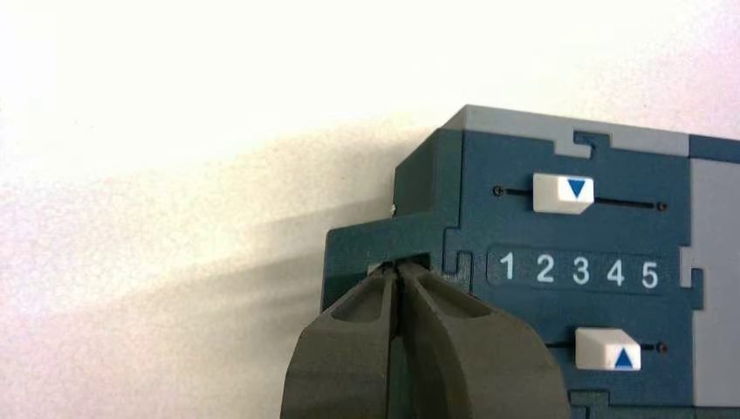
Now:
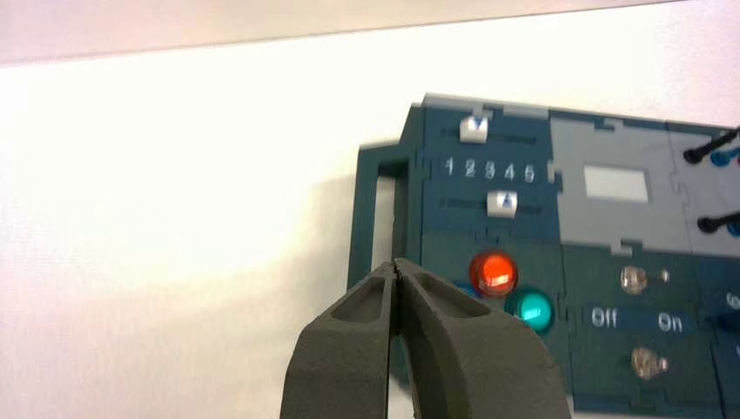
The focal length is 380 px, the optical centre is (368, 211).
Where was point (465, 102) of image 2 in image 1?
[541, 126]
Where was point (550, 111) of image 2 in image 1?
[692, 138]
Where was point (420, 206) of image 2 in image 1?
hidden
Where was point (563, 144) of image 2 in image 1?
[710, 208]
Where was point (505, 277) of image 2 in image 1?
out of view
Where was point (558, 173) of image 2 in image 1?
[697, 268]
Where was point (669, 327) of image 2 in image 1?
out of view
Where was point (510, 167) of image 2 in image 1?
[616, 265]
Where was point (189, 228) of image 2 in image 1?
[37, 321]
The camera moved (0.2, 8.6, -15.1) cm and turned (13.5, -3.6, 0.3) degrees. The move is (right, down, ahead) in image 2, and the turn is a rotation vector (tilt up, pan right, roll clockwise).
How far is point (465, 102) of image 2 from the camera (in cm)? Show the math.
Match in image 1: (541, 126)
Lens distortion: small
Corrected for the turn = (541, 126) rotated by (-13.5, 3.6, -0.3) degrees = (566, 215)
Shift in y = 215 - 102 = 113 px
Pixels from centre = 215 - 211 = 4 px
Depth = (focal length * move down - pixels from centre * move ahead) / shift = (380 * 8.6 - 4 * (-15.1)) / 113 = (3268 - (-60.4)) / 113 = 3328.4 / 113 = 29.5 cm
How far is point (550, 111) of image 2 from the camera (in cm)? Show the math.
Match in image 1: (692, 138)
Lens distortion: small
Corrected for the turn = (692, 138) rotated by (-13.5, 3.6, -0.3) degrees = (729, 225)
Shift in x = 729 - 550 = 179 px
Pixels from centre = 729 - 368 = 361 px
Depth = (focal length * move right - pixels from centre * move ahead) / shift = (380 * 0.2 - 361 * (-15.1)) / 179 = (76 - (-5451.1)) / 179 = 5527.1 / 179 = 30.9 cm
